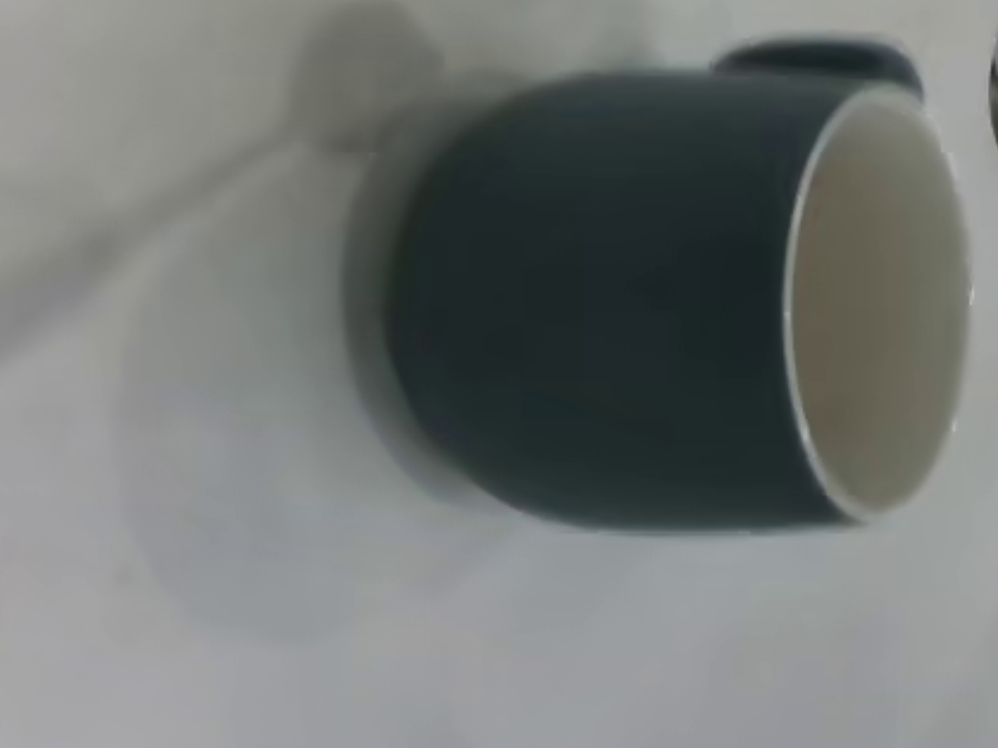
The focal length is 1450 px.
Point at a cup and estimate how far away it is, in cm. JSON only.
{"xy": [682, 289], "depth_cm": 24.0}
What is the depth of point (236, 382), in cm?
25.8
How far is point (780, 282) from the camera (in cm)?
23.2
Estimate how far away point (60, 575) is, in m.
0.23
